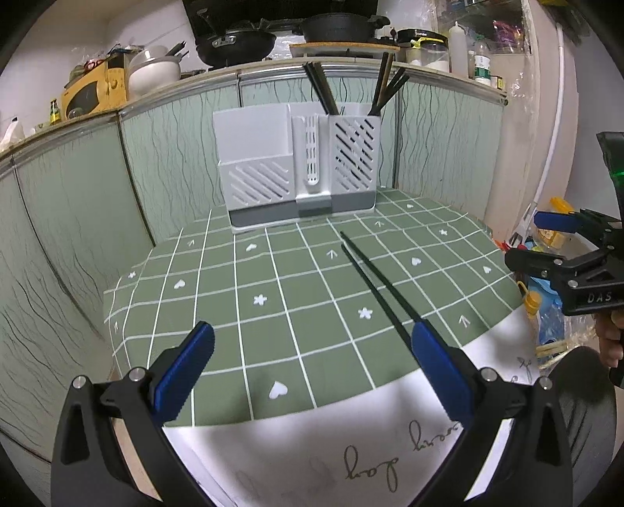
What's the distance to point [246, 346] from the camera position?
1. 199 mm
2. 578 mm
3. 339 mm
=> 1. 199 mm
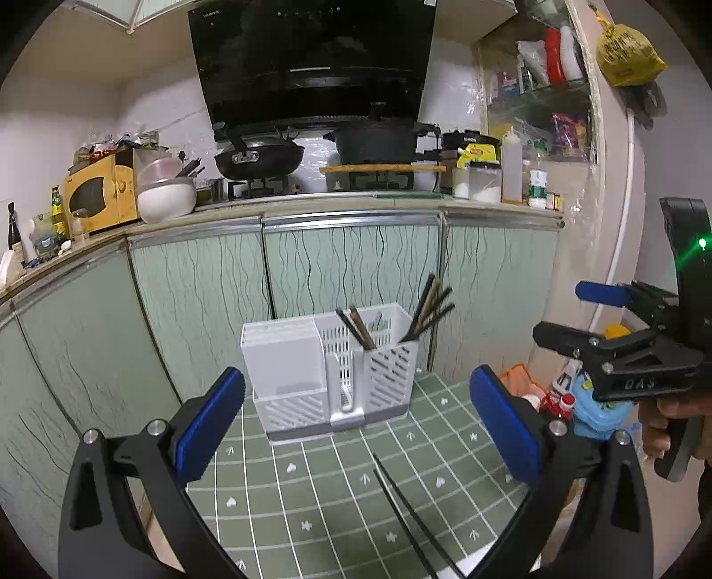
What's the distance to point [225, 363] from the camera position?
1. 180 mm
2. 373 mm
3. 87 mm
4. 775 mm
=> 4. 775 mm
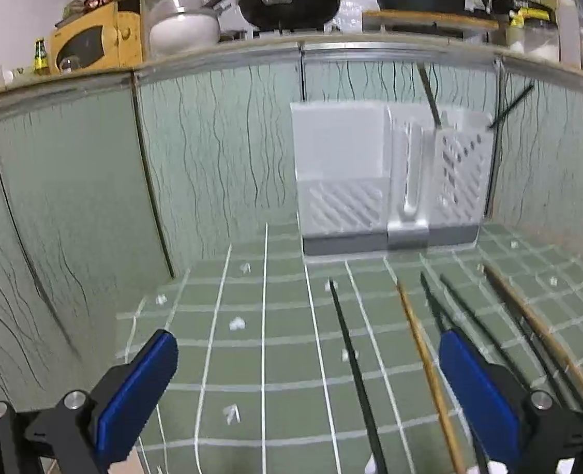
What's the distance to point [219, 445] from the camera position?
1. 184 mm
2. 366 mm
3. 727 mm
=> 1. 184 mm
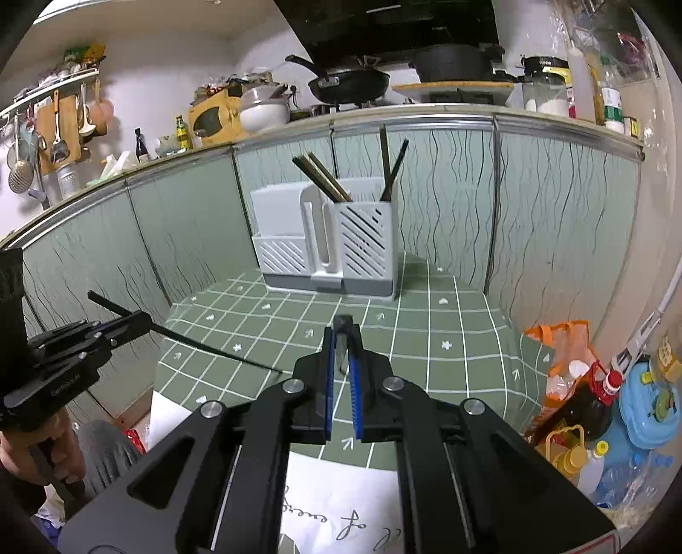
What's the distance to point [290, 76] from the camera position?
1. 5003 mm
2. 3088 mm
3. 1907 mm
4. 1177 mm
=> 4. 1177 mm
